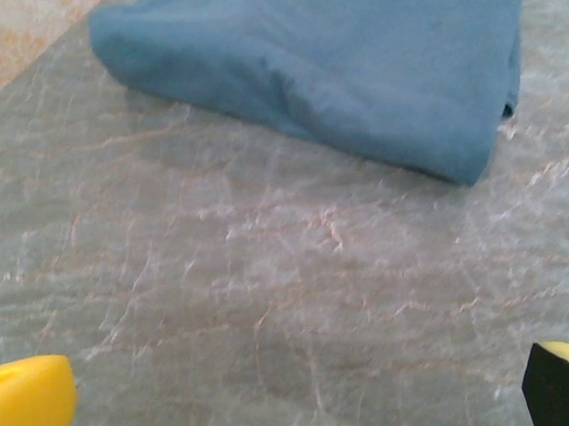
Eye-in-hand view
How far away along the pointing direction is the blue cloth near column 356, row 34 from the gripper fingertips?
Approx. 193 millimetres.
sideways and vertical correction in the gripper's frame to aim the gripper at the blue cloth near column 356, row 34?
Right: 31 millimetres, up: 44 millimetres.
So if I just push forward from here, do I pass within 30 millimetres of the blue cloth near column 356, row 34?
Nope.
